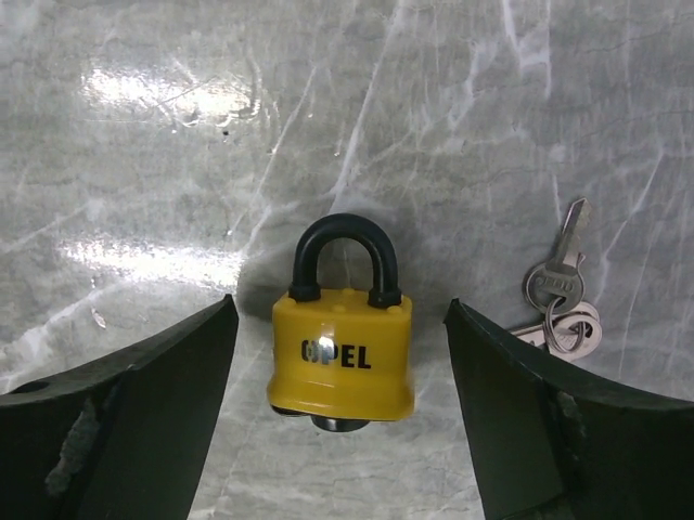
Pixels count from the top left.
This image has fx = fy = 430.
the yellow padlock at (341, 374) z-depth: 0.132 m
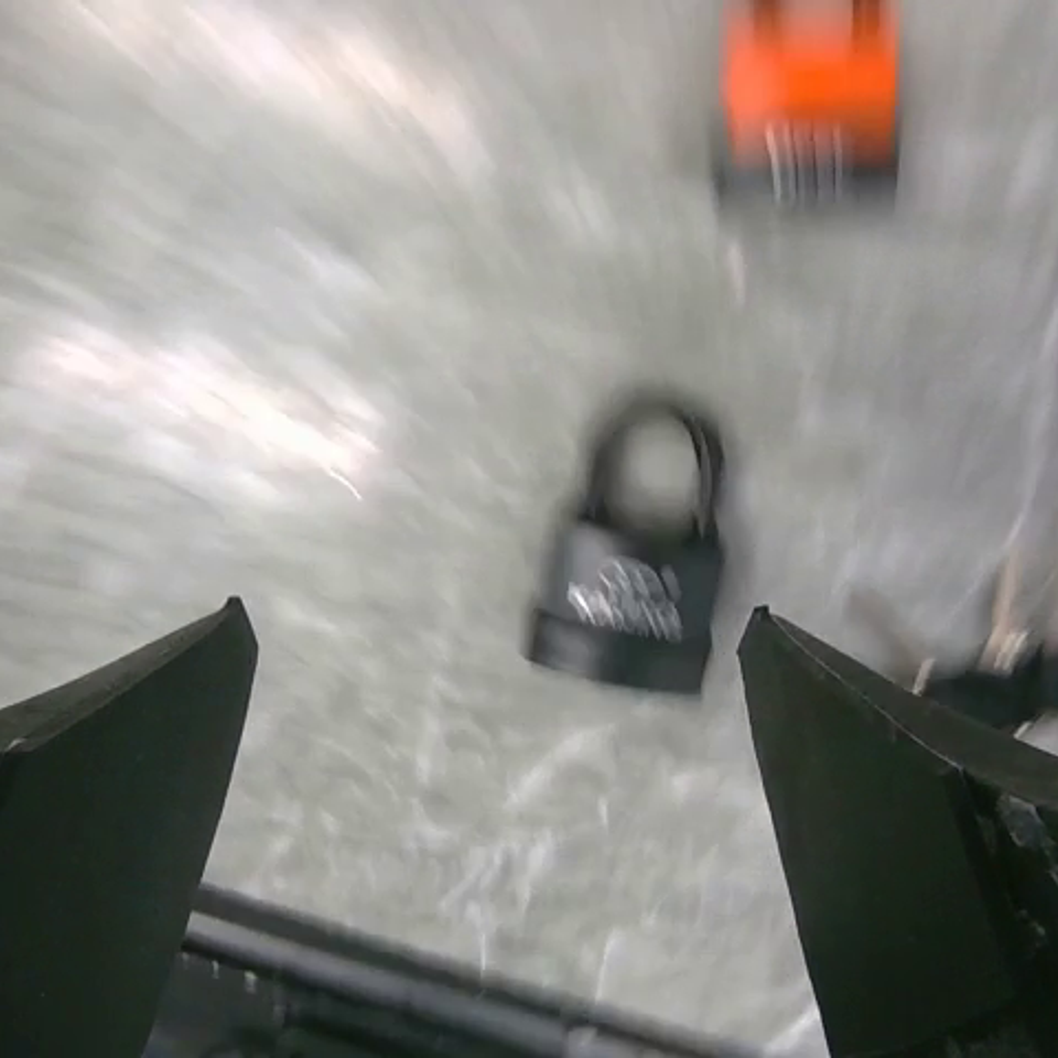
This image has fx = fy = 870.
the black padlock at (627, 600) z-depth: 0.256 m
